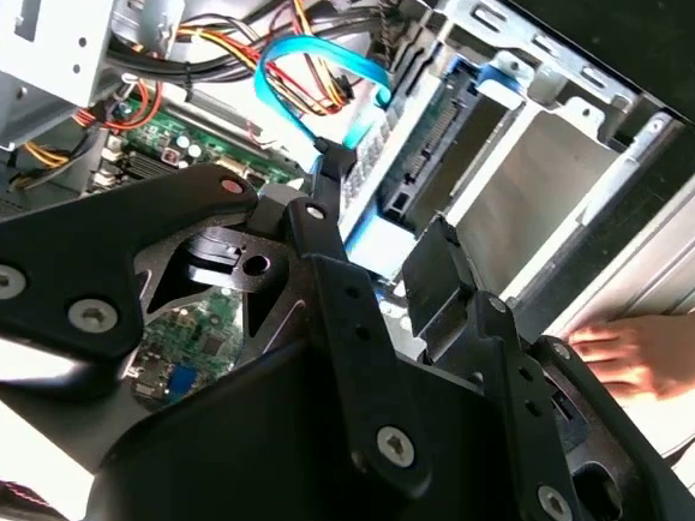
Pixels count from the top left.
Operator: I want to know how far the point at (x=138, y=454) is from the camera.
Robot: I'd say 5.7 centimetres.
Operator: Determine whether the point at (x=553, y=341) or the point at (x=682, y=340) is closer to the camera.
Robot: Closer: the point at (x=553, y=341)
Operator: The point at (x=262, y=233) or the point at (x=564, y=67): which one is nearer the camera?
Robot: The point at (x=262, y=233) is in front.
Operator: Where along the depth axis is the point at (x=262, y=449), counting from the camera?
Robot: Around 6.4 centimetres.
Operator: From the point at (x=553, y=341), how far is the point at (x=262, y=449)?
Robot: Close to 8.7 centimetres.
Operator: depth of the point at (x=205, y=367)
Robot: About 45.1 centimetres.
